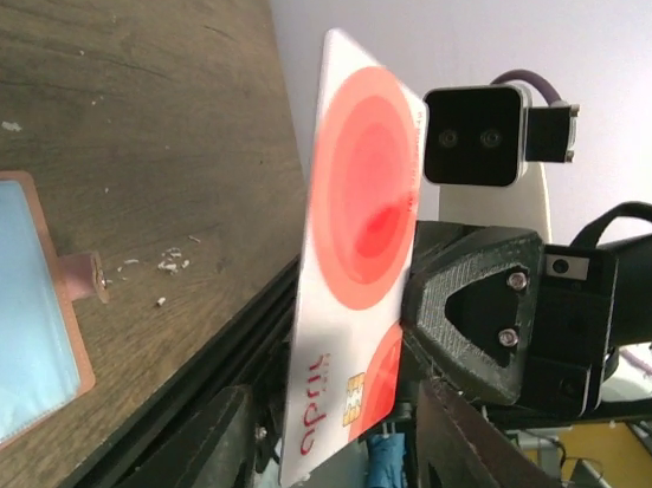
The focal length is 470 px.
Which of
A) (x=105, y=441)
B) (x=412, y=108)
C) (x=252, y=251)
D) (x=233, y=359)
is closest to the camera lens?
(x=412, y=108)

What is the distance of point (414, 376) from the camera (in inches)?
6.97

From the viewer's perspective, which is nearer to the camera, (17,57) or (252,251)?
(17,57)

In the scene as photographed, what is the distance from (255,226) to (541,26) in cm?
47.8

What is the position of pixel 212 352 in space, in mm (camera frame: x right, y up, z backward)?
(-86, -83, -353)

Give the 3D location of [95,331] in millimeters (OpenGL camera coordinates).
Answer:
(-119, -45, -239)

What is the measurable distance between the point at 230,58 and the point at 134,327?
30.5 centimetres

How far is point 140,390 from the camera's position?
26.6 centimetres

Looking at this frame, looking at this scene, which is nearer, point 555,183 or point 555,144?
point 555,144

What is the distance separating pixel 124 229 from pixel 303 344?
21.8 centimetres

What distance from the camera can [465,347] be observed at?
0.469ft

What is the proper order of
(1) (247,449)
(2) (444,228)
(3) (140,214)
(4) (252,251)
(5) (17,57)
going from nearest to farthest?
1. (1) (247,449)
2. (2) (444,228)
3. (5) (17,57)
4. (3) (140,214)
5. (4) (252,251)

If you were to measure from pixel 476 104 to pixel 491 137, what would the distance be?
0.050 ft

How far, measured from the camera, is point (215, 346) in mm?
358

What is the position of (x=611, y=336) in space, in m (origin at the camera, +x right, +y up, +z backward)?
(0.149, -0.048, -0.237)

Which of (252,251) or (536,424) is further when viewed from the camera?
(536,424)

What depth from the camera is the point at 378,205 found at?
10.6 centimetres

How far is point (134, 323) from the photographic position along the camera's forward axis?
269 millimetres

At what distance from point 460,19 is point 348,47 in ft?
2.092

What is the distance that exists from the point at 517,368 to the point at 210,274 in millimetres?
255

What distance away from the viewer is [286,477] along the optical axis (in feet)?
0.285

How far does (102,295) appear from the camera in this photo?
0.787 ft

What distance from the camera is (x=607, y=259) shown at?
178 mm
